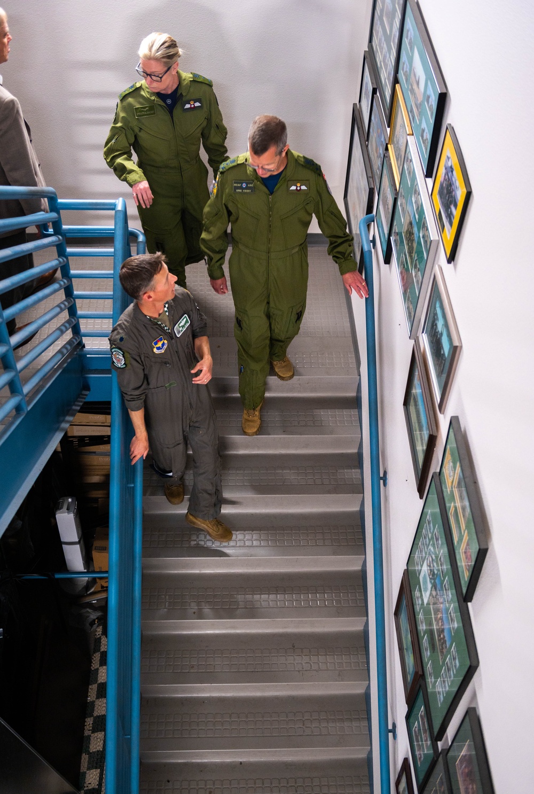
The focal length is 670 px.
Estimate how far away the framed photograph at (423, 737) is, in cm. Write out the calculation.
Endpoints: (421, 684), (419, 790)
True size ~ 37.9 cm
Apparent size = sqrt((421 - 419)**2 + (790 - 684)**2) = 106 px
Depth = focal length * true size / apparent size = 670 * 37.9 / 106 = 239.6 cm
